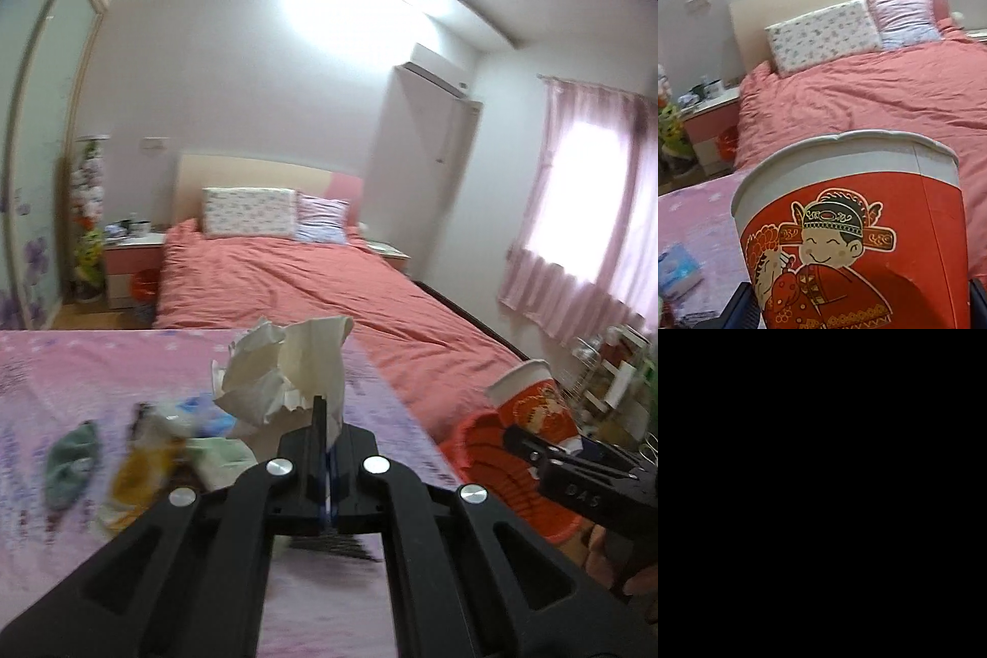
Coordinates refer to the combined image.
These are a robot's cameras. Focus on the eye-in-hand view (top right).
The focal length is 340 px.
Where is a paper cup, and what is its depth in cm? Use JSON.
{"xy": [857, 261], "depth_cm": 9.0}
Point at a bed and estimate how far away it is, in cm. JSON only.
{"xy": [973, 117], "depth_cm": 111.6}
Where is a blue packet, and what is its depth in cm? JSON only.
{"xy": [675, 269], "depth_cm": 32.8}
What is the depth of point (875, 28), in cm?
198.4
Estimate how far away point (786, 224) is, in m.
0.100
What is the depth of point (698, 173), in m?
2.163
